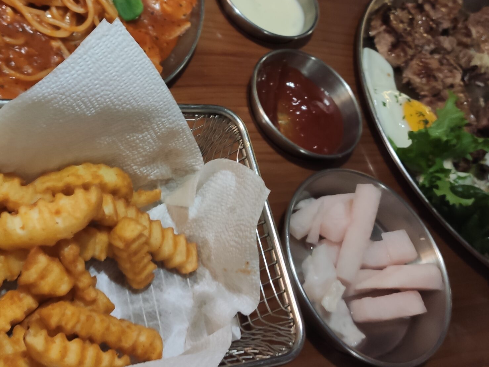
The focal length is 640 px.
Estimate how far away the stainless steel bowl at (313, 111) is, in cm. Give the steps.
Edges: (251, 105), (358, 106)
Physical size ≈ 7.5 cm
Size in the image = √((358 - 251)² + (106 - 105)²) = 107 px
Depth = focal length · physical size / size in the image = 640 · 7.5 / 107 = 44.9 cm
